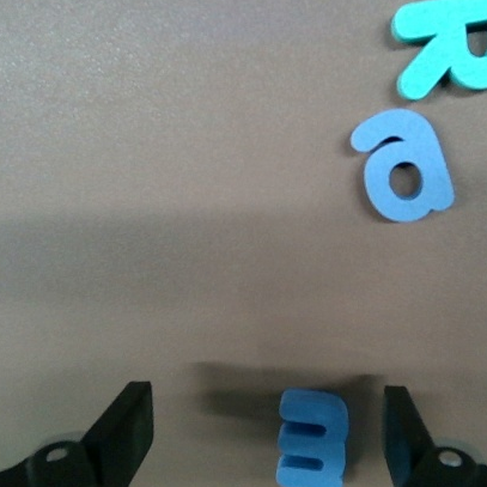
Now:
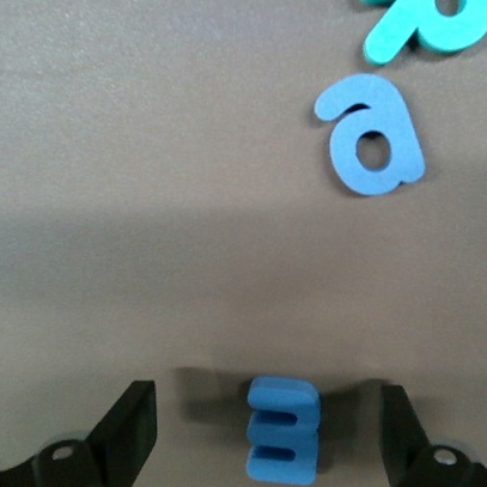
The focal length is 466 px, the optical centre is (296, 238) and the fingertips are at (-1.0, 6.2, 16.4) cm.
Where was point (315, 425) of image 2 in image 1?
[343, 437]
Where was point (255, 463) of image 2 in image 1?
[284, 472]
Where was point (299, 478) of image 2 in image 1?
[326, 486]
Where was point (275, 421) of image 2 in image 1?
[305, 433]
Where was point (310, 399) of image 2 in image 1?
[338, 412]
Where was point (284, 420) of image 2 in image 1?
[313, 431]
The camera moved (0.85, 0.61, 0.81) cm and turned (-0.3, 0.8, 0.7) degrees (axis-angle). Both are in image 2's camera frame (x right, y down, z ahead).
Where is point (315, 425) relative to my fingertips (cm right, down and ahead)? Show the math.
Same point in image 1: (343, 437)
Lens distortion: small
Without the rotation = (343, 437) rotated by (0.3, -0.8, -0.7) degrees = (339, 433)
Shift in x = 339 - 315 = 24 px
Pixels from centre = 339 - 296 = 43 px
Depth = (focal length * move right - pixels from centre * move ahead) / shift = (466 * 0.85 - 43 * 0.81) / 24 = (396.1 - 34.83) / 24 = 361.27 / 24 = 15.1 cm
Right of the camera = (x - centre x) * depth / focal length = (315 - 296) * 15.1 / 466 = 0.6 cm
Down from the camera = (y - centre y) * depth / focal length = (425 - 238) * 15.1 / 466 = 6.1 cm
From the fingertips = (right, down, depth) - fingertips = (0.6, 6.1, 15.1) - (-1.0, 6.2, 16.4) = (1.6, -0.1, -1.3) cm
Would closing now pinch that exact spot? yes
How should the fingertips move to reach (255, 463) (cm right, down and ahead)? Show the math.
Same point in image 1: (284, 472)
Lens distortion: small
Without the rotation = (284, 472) rotated by (0.3, -0.8, -0.7) degrees = (280, 469)
Shift in x = 280 - 255 = 25 px
Pixels from centre = 280 - 296 = -16 px
Depth = (focal length * move right - pixels from centre * move ahead) / shift = (466 * 0.85 - (-16) * 0.81) / 25 = (396.1 - (-12.96)) / 25 = 409.06 / 25 = 16.4 cm
Right of the camera = (x - centre x) * depth / focal length = (255 - 296) * 16.4 / 466 = -1.4 cm
Down from the camera = (y - centre y) * depth / focal length = (463 - 238) * 16.4 / 466 = 7.9 cm
From the fingertips = (right, down, depth) - fingertips = (-1.4, 7.9, 16.4) - (-1.0, 6.2, 16.4) = (-0.4, 1.7, 0.0) cm
Would closing now pinch that exact spot? maybe
